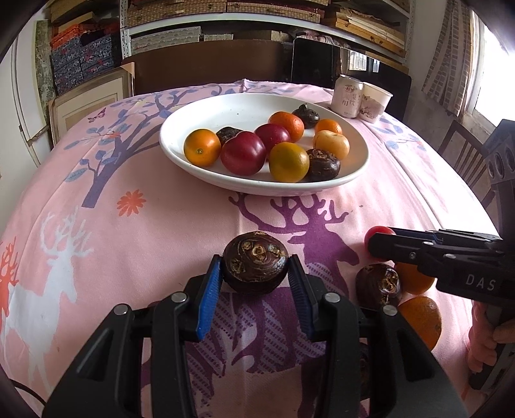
For moving the white plate seen at (244, 111) to the dark fruit seen at (254, 266), state the direction in the image: up or down. down
The small red fruit seen at (244, 154) is fixed in place. Closer to the camera or farther from it: which way does the dark fruit seen at (254, 266) have to go to reach it? farther
In this wrist-camera shot, is the paper cup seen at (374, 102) to the right or the left of the white plate seen at (244, 111)? right
If a person carried the small red fruit seen at (244, 154) to the white plate seen at (244, 111), would they be moving it farther from the camera or closer to the camera? farther
Is the dark fruit seen at (254, 266) found to the left or right of the paper cup in this wrist-cam image? left
Someone wants to drag the small red fruit seen at (244, 154) to the paper cup. Do they drag it right or left in the picture? right
Hey, quick question: would the small red fruit seen at (244, 154) be too wide for the gripper if the fingers open to 2 inches? Yes or no? no
